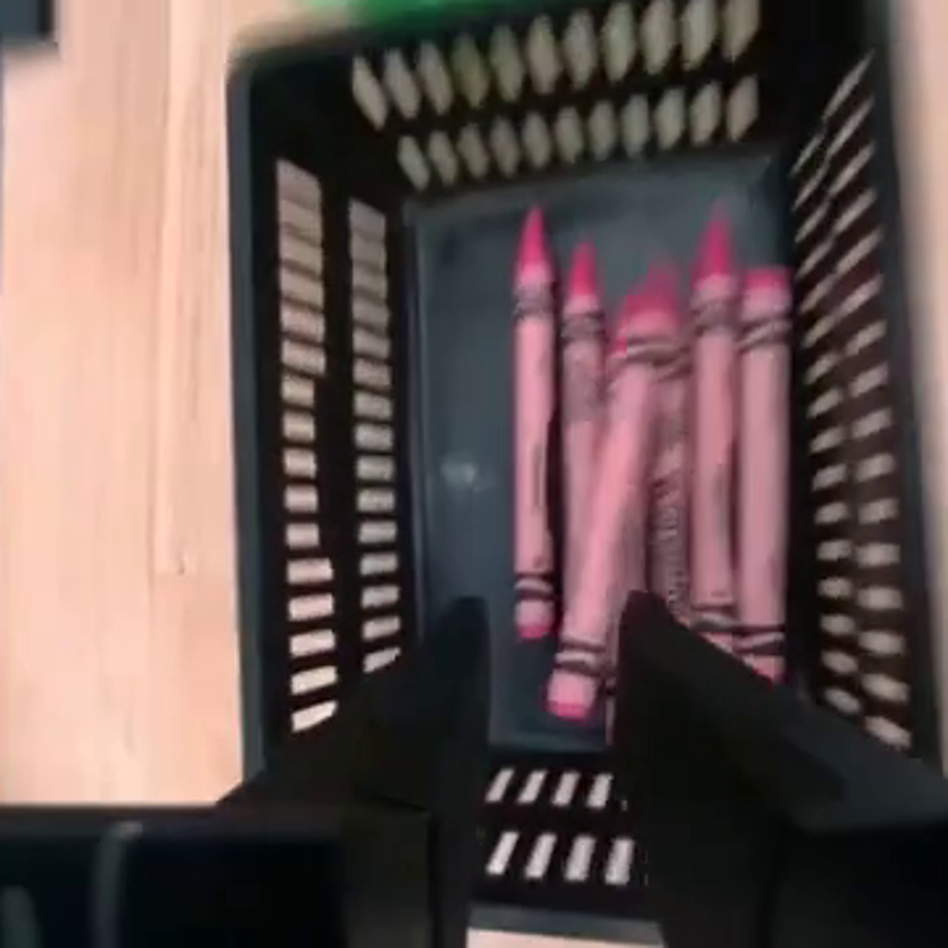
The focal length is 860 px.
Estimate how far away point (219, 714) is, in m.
0.21
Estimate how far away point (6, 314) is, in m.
0.24
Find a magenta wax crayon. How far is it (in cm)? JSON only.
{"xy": [535, 301], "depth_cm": 18.3}
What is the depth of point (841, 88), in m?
0.14
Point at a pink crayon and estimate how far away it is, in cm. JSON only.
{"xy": [641, 346], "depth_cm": 17.6}
